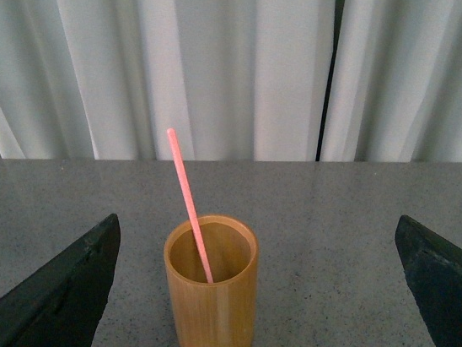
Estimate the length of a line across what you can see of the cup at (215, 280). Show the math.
Real span: about 7.3 cm
Edge pixels: (168, 280), (255, 280)
Apparent span = 255 - 168 = 87 px
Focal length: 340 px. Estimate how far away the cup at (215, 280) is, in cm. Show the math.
Depth = focal length * real span / apparent span = 340 * 7.3 / 87 = 28.5 cm
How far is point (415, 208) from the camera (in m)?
0.527
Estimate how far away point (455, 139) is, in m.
0.646
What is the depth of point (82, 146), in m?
0.709
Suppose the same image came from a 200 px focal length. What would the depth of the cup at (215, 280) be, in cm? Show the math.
Depth = focal length * real span / apparent span = 200 * 7.3 / 87 = 16.8 cm
